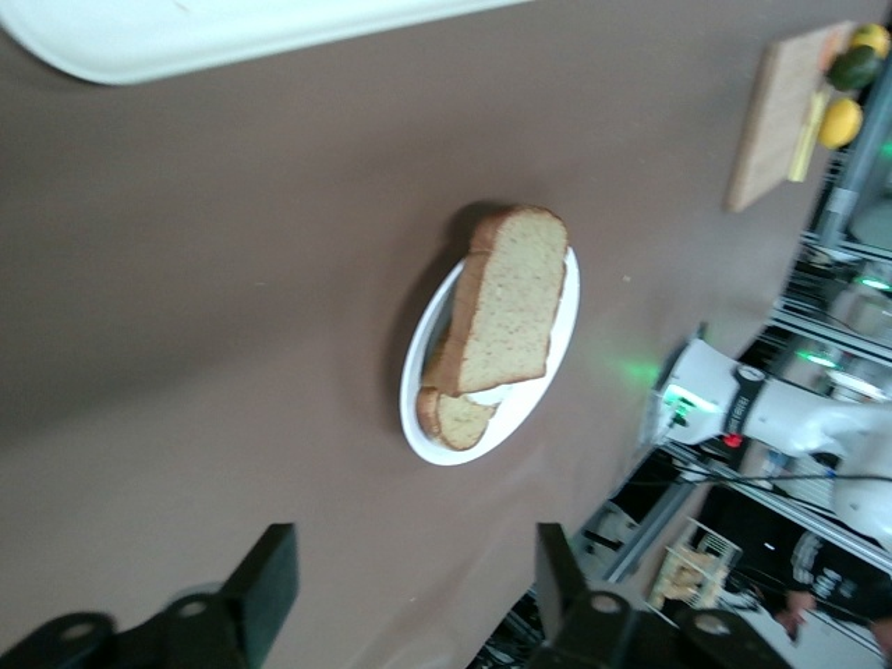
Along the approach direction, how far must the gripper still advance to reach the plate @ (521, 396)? Around 37.0 cm forward.
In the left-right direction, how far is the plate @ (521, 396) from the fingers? 8.0 cm right or so.
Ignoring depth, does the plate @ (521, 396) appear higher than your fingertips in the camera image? Yes.
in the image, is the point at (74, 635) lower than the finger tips Yes.
